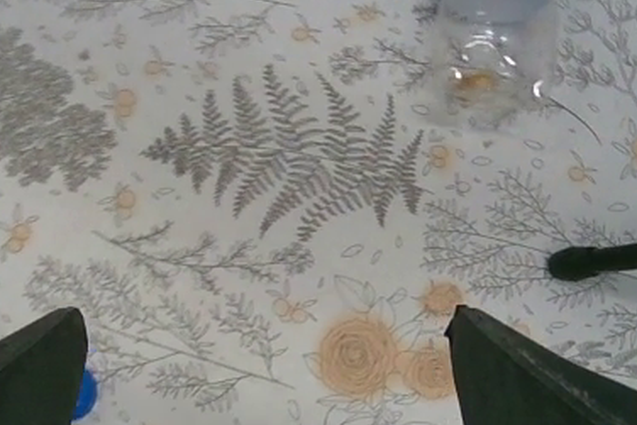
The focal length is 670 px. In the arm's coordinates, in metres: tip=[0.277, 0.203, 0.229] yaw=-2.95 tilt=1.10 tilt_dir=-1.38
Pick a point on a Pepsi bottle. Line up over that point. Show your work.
Pepsi bottle: at (497, 19)
Going straight down, the gripper lands at: (278, 363)
Gap right in the picture ≈ 0.127 m
Gap up in the picture ≈ 0.193 m
Picture right, in the arm's axes = (cos(yaw), sin(yaw)) = (cos(-2.95), sin(-2.95)) = (-0.982, -0.190)
Picture up, in the arm's axes = (-sin(yaw), cos(yaw)) = (0.190, -0.982)
Move = gap right × picture right + gap up × picture up = 0.127 × (-0.982, -0.190) + 0.193 × (0.190, -0.982) = (-0.088, -0.214) m
Goal = tip + move = (0.277, 0.203) + (-0.088, -0.214) = (0.189, -0.011) m
Distance to move = √((-0.088)² + (-0.214)²) = 0.231 m
Already lined up (within 0.02 m)? 0.231 ≥ 0.02, so no
